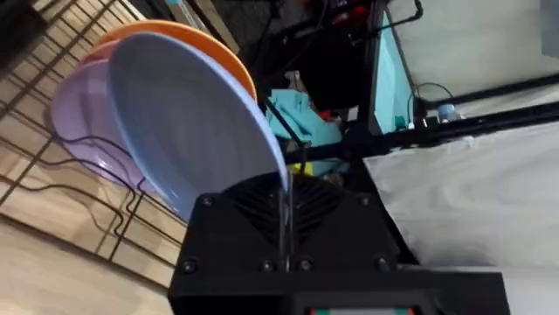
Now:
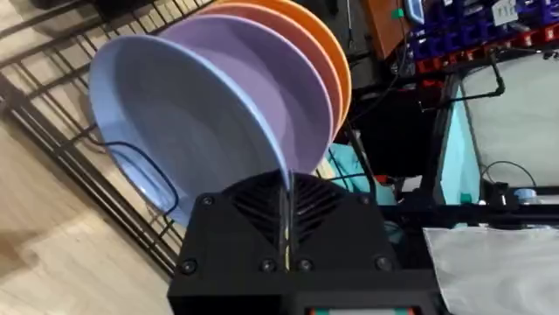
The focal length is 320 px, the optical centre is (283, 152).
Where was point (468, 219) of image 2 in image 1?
[400, 143]
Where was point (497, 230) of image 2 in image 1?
[424, 149]
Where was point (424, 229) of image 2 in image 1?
[364, 159]
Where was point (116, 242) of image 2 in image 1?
[74, 264]
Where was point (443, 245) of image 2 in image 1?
[382, 170]
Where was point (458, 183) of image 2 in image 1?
[391, 107]
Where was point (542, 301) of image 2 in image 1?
[463, 198]
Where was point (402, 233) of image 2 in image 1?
[346, 164]
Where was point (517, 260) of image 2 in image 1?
[441, 170]
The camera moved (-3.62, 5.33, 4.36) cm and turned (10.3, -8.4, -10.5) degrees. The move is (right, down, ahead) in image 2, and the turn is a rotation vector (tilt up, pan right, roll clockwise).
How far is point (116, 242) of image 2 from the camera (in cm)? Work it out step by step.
In image 1: (74, 264)
Lens distortion: small
With the camera's turn undone = (74, 264) rotated by (-10.3, 8.4, 10.5) degrees = (103, 284)
Parallax in y = 284 − 242 = 42 px
Pixels from centre = 284 − 152 = 132 px
Depth = (focal length × move down − pixels from centre × move ahead) ÷ parallax = (320 × 5.33 − 132 × 4.36) ÷ 42 = (1705.6 − 575.52) ÷ 42 = 1130.08 ÷ 42 = 26.9 cm
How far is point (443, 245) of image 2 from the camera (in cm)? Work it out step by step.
In image 1: (382, 170)
Lens distortion: small
With the camera's turn undone = (382, 170) rotated by (-10.3, 8.4, 10.5) degrees = (429, 256)
Parallax in x = 429 − 443 = -14 px
Pixels from centre = 429 − 283 = 146 px
Depth = (focal length × move right − pixels from centre × move ahead) ÷ parallax = (320 × (-3.62) − 146 × 4.36) ÷ (-14) = (-1158.4 − 636.56) ÷ (-14) = -1794.96 ÷ (-14) = 128.2 cm
